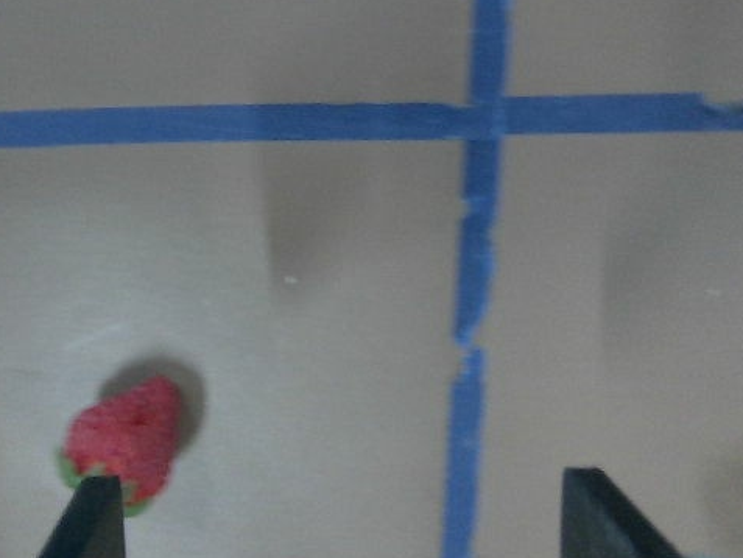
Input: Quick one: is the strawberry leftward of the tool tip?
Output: yes
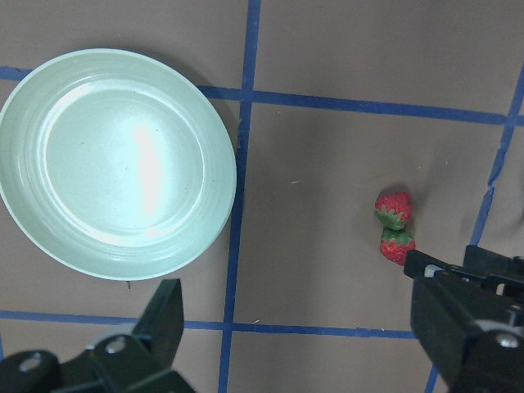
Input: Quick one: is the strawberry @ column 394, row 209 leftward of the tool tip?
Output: no
